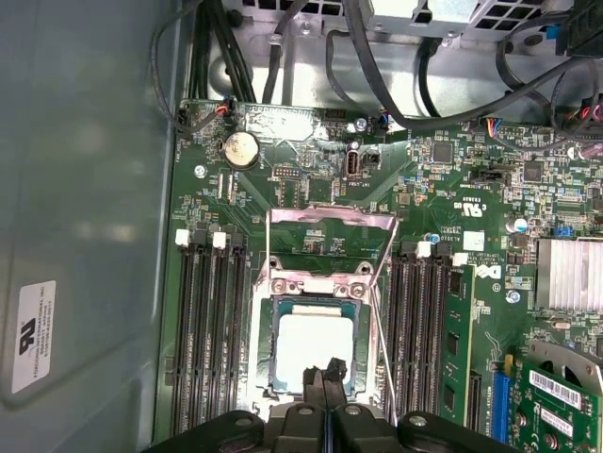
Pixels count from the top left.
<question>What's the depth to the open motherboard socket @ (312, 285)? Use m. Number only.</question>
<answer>0.220</answer>
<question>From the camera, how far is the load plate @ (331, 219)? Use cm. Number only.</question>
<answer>22.5</answer>
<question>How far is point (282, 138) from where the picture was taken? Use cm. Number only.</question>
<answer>22.8</answer>
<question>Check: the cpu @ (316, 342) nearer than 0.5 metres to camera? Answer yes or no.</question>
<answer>yes</answer>
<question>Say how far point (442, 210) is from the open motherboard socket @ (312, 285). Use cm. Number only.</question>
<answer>9.3</answer>
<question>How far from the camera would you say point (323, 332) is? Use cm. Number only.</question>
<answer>21.6</answer>
